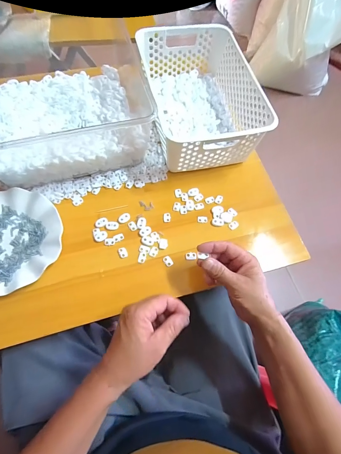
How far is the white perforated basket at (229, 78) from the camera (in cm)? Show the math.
Edges: (193, 25), (227, 165)
Real span ≈ 30.3 cm
Span in the image = √((227 − 193)² + (165 − 25)²) = 144 px
Focal length ≈ 250 px
Depth = focal length × real span ÷ span in the image = 250 × 30.3 ÷ 144 = 52.6 cm
